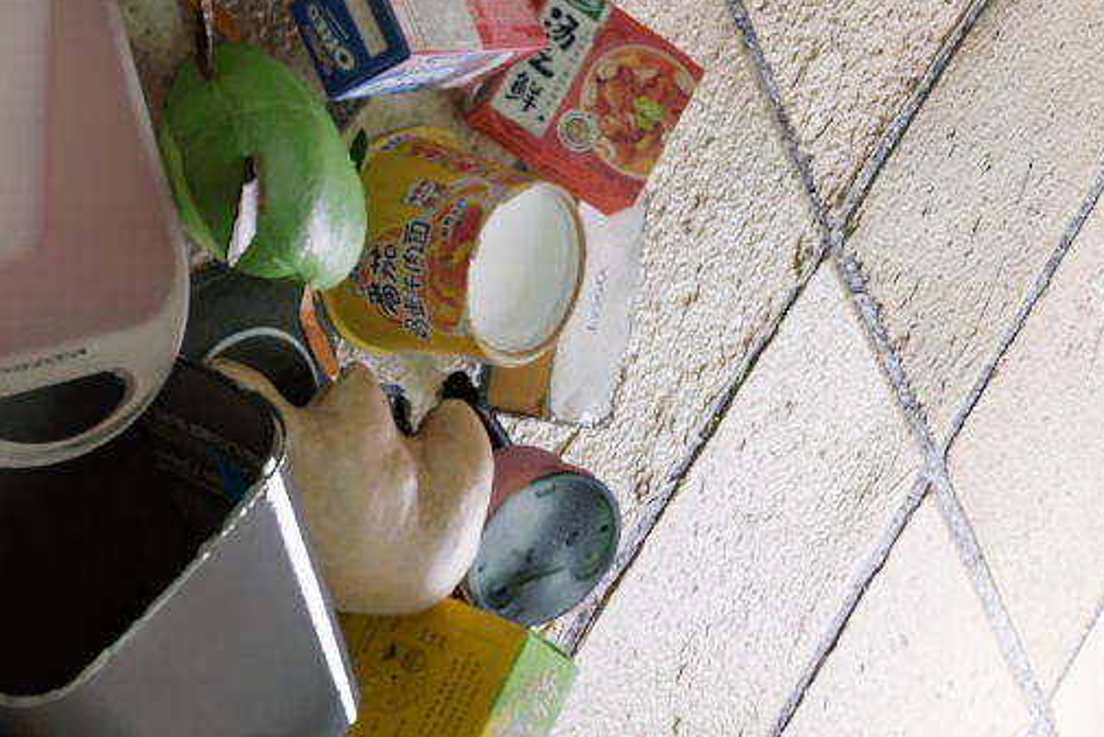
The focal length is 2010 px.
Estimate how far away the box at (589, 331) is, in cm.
129.5
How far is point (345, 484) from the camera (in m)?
1.100
